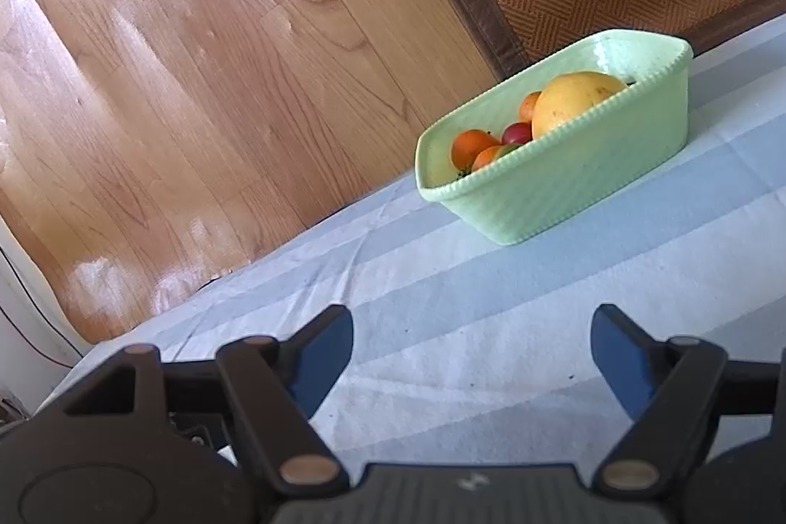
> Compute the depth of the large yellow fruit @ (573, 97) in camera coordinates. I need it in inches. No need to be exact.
11 inches
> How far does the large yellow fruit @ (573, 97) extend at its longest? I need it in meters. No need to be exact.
0.05 meters
